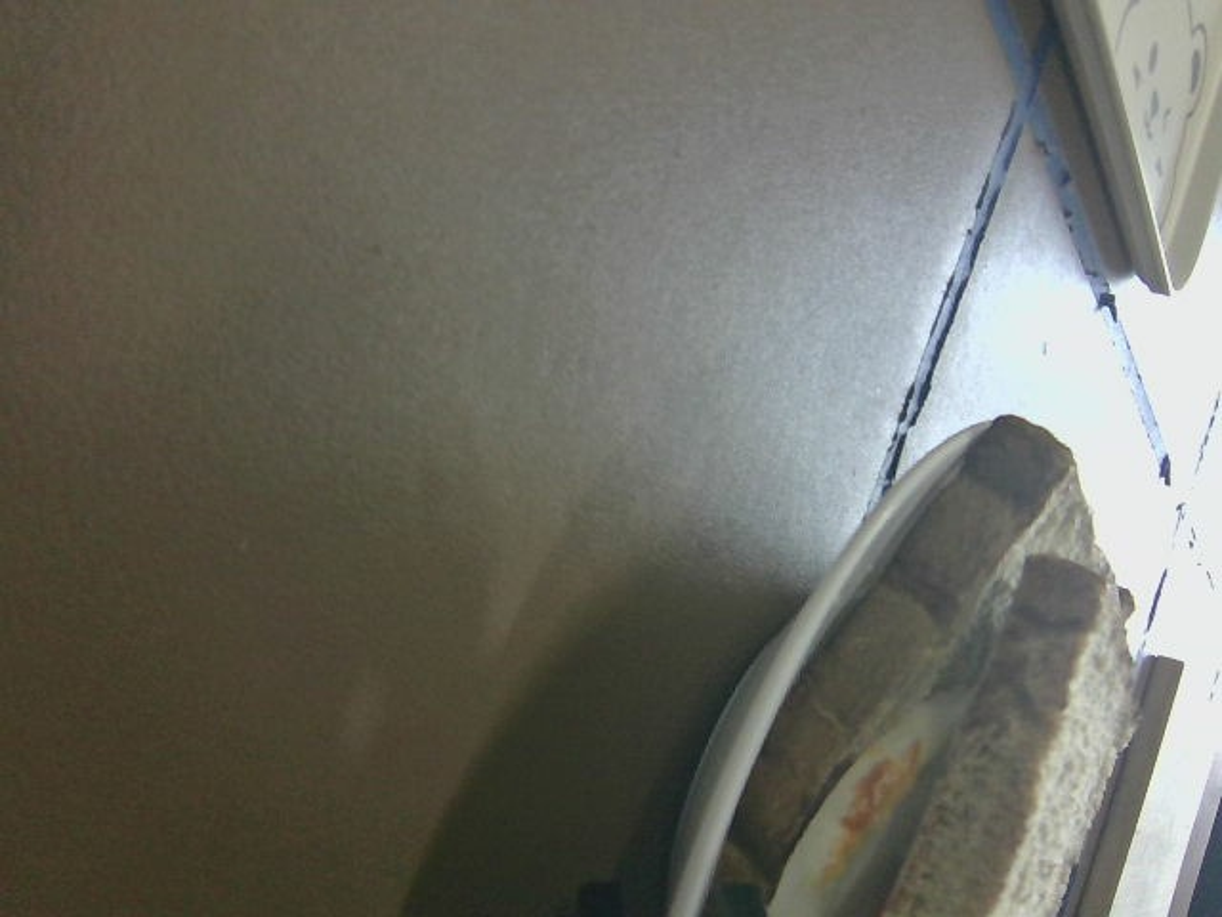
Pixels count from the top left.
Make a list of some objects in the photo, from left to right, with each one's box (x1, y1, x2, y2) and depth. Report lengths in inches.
bread slice: [714, 416, 1106, 898], 6.3 in
bread slice: [882, 556, 1134, 917], 5.5 in
white plate: [1054, 0, 1222, 292], 12.3 in

